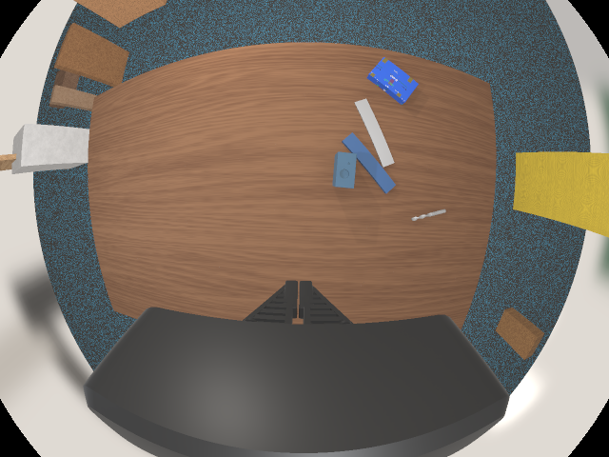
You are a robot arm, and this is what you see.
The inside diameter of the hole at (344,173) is 0.02 m.
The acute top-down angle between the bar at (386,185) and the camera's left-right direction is 48°.
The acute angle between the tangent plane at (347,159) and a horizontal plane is 1°.
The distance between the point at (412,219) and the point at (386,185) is 0.11 m.
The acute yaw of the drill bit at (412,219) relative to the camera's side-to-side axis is 14°.
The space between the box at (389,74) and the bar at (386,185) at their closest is 0.14 m.
